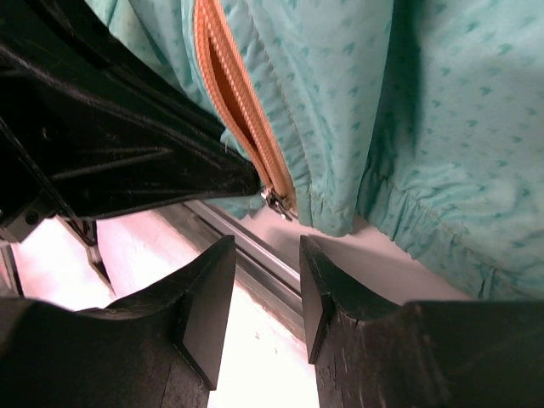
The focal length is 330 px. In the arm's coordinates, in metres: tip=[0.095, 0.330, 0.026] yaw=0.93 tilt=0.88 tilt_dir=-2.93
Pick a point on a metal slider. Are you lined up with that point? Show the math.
Metal slider: pixel (277, 202)
Where the gripper would land if lowered vertically: (282, 236)
Error right in the image ≈ 0.010 m
Error up in the image ≈ 0.023 m
Image right, in the arm's axes = (cos(yaw), sin(yaw)) = (cos(0.93), sin(0.93)) = (0.598, 0.802)
Image up, in the arm's axes = (-sin(yaw), cos(yaw)) = (-0.802, 0.598)
Move = error right × image right + error up × image up = 0.010 × (0.598, 0.802) + 0.023 × (-0.802, 0.598) = (-0.012, 0.022) m
New position = tip + move = (0.095, 0.330) + (-0.012, 0.022) = (0.083, 0.352) m
Distance to move = √((-0.012)² + 0.022²) = 0.025 m
Lined up (within 0.02 m)? 0.025 ≥ 0.02, so no
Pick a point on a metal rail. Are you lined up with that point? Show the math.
Metal rail: pixel (255, 255)
Where the gripper would land if lowered vertically: (282, 236)
Error right in the image ≈ -0.018 m
Error up in the image ≈ -0.016 m
Image right, in the arm's axes = (cos(yaw), sin(yaw)) = (cos(0.93), sin(0.93)) = (0.598, 0.802)
Image up, in the arm's axes = (-sin(yaw), cos(yaw)) = (-0.802, 0.598)
Move = error right × image right + error up × image up = -0.018 × (0.598, 0.802) + (-0.016) × (-0.802, 0.598) = (0.002, -0.024) m
New position = tip + move = (0.095, 0.330) + (0.002, -0.024) = (0.097, 0.306) m
Distance to move = √(0.002² + (-0.024)²) = 0.024 m
Lined up (within 0.02 m)? 0.024 ≥ 0.02, so no
